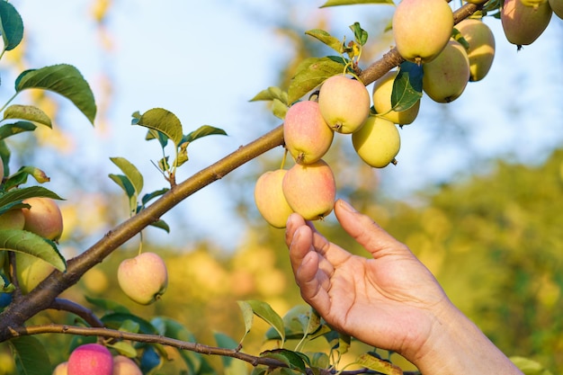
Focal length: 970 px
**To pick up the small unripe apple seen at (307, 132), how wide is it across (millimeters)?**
42 millimeters

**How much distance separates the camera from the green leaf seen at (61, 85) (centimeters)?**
90.8 centimeters

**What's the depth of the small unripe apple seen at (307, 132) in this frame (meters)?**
0.835 meters

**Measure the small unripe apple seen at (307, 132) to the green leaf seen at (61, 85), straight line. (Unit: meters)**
0.244 meters

